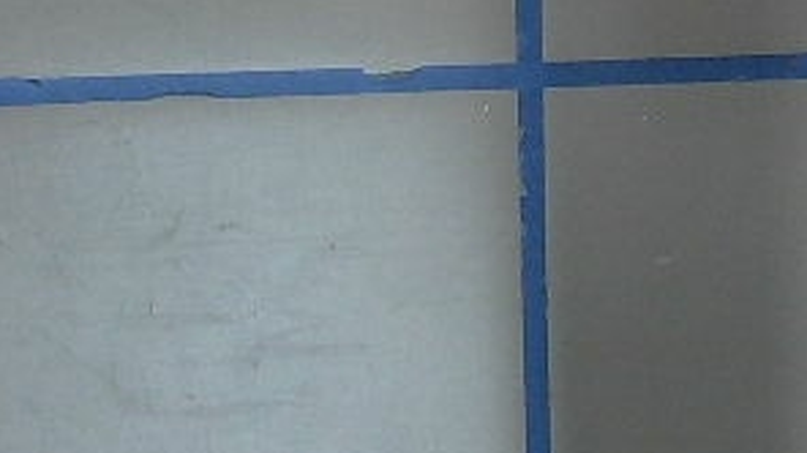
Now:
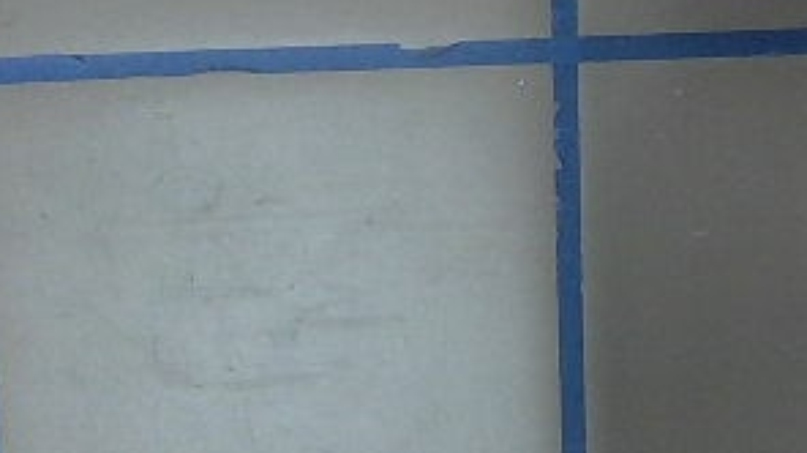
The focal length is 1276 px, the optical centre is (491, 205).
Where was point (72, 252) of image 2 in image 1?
[28, 278]
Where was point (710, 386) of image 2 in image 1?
[675, 411]
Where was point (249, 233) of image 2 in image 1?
[210, 259]
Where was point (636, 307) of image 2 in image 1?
[601, 332]
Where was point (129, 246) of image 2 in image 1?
[87, 273]
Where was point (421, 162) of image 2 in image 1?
[384, 187]
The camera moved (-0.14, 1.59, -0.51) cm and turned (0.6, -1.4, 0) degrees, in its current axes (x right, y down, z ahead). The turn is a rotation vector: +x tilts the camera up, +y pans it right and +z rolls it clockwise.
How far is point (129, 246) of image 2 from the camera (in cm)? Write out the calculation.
Same point in image 1: (87, 273)
Lens distortion: small
Without the rotation = (87, 273) rotated by (-0.6, 1.4, 0) degrees = (121, 286)
Shift in y = 286 - 246 = 40 px
Pixels from centre = 286 - 205 = 81 px
Depth = (focal length * move down - pixels from centre * move ahead) / shift = (1276 * 1.59 - 81 * (-0.51)) / 40 = (2028.84 - (-41.31)) / 40 = 2070.15 / 40 = 51.8 cm
